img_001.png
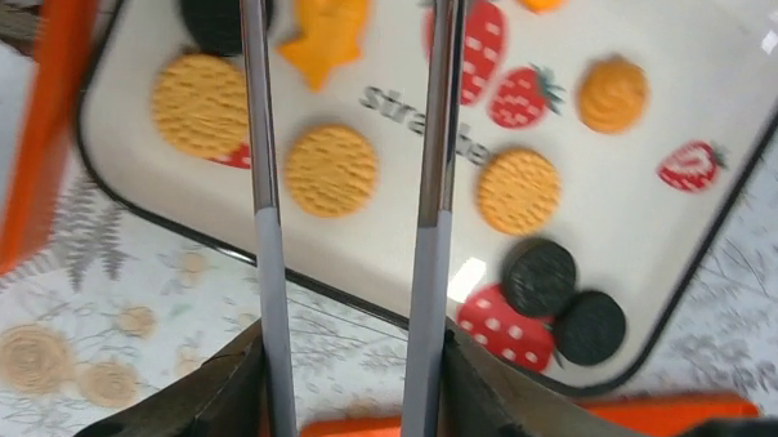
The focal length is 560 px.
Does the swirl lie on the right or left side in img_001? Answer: right
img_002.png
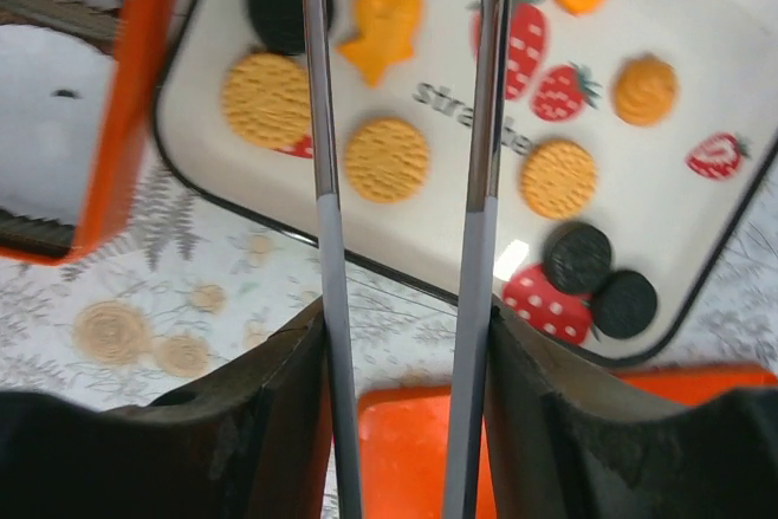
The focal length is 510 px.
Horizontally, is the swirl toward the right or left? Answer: right
